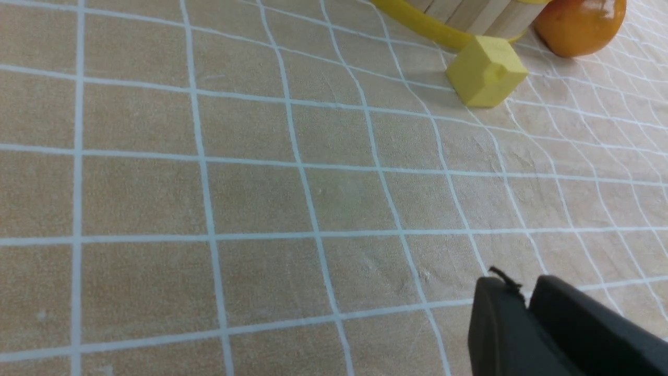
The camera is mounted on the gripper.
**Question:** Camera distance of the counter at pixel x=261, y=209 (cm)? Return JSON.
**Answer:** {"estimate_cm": 21.4}

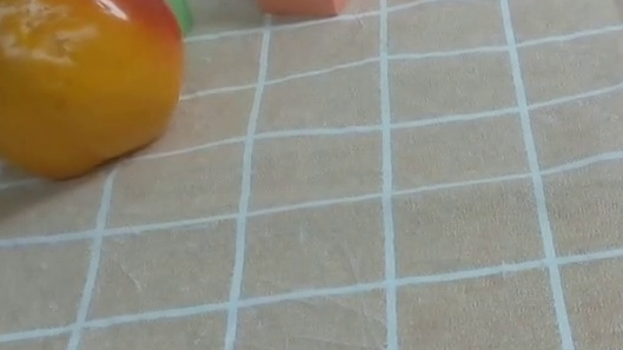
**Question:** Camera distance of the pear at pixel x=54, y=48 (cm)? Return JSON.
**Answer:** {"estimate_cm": 36.1}

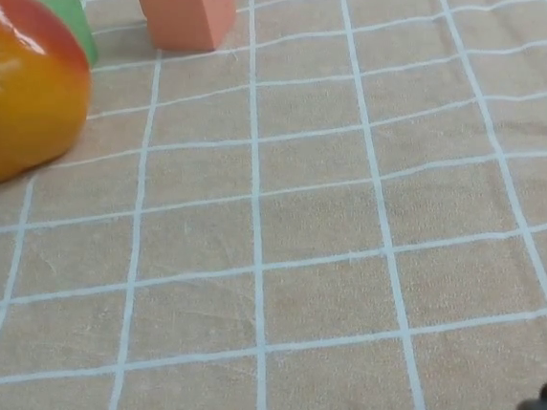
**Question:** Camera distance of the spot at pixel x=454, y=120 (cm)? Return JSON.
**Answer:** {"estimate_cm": 37.0}

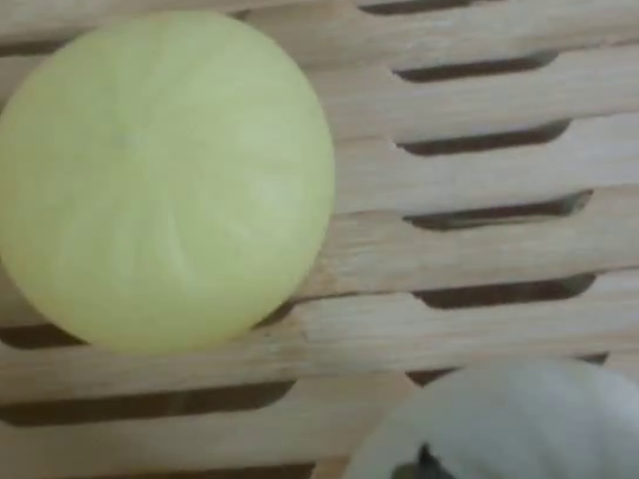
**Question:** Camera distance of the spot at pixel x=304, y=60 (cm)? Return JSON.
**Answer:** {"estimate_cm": 20.4}

